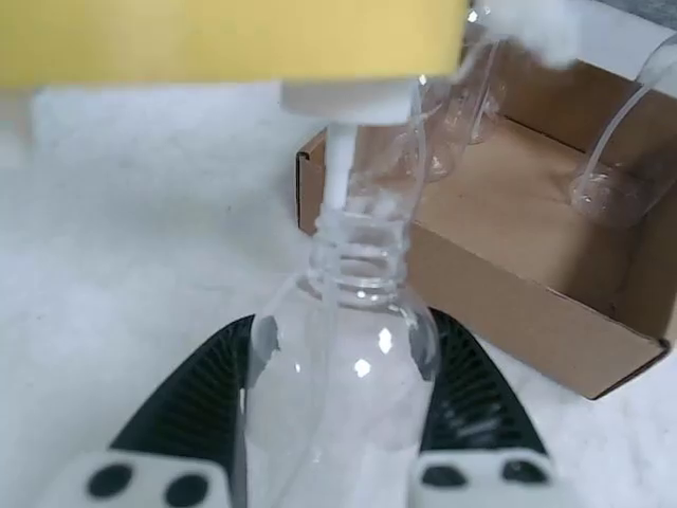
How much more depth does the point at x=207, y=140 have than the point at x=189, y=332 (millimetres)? The point at x=207, y=140 is more remote from the camera than the point at x=189, y=332 by 75 mm.
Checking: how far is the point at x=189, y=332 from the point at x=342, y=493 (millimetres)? Between the point at x=189, y=332 and the point at x=342, y=493, the distance is 94 mm.
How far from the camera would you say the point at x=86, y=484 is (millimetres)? From the lens, the point at x=86, y=484 is about 69 mm away.
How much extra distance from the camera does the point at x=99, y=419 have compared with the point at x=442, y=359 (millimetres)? The point at x=99, y=419 sits deeper in the scene than the point at x=442, y=359, by 84 mm.
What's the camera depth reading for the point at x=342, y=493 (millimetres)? By my estimate, the point at x=342, y=493 is 179 mm from the camera.
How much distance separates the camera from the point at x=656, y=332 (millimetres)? The z-distance from the camera to the point at x=656, y=332 is 171 mm.
